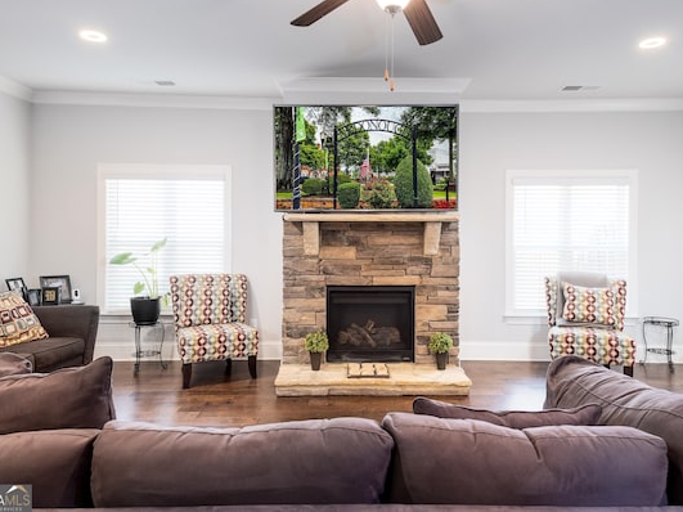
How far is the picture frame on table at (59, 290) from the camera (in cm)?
452.3
